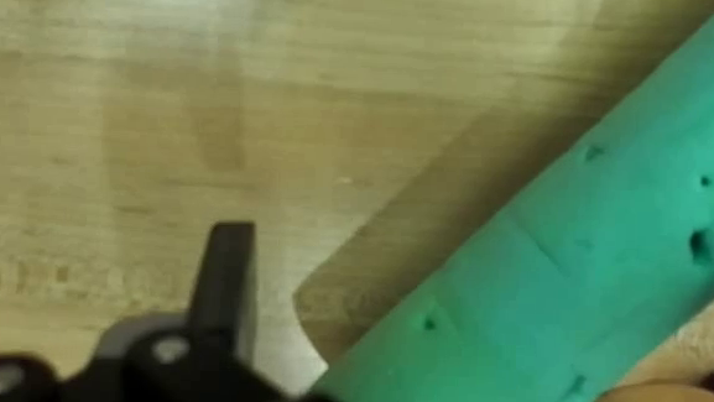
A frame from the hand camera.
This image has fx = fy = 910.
Find the distance between the long cylinder seen at (697,176) and the camera. [cm] No need to be exact. Answer: 15 cm.
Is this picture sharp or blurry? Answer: The picture is somewhat blurry, with soft edges and little fine detail.
how far apart the long cylinder seen at (697,176) and the spot at pixel (15,179)
[cm] No need to be exact. Answer: 13 cm.
How far off is the spot at pixel (334,123) from the spot at pixel (322,266), in cm? No need to be exact. Answer: 3 cm.
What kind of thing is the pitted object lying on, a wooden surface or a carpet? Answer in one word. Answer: Wood
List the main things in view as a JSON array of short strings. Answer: ["green cylinder", "black gripper", "wooden surface"]
Measure how far the spot at pixel (668,162) and the spot at pixel (524,366) are from each other. [cm] No need to be exact. Answer: 4 cm.
